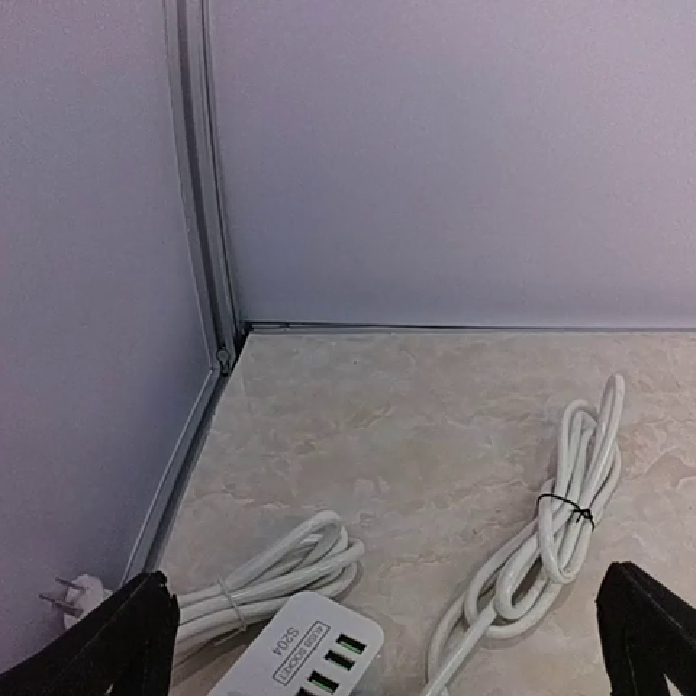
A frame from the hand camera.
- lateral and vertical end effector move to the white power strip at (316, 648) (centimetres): left by 3, then down by 11
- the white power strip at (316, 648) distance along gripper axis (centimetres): 5
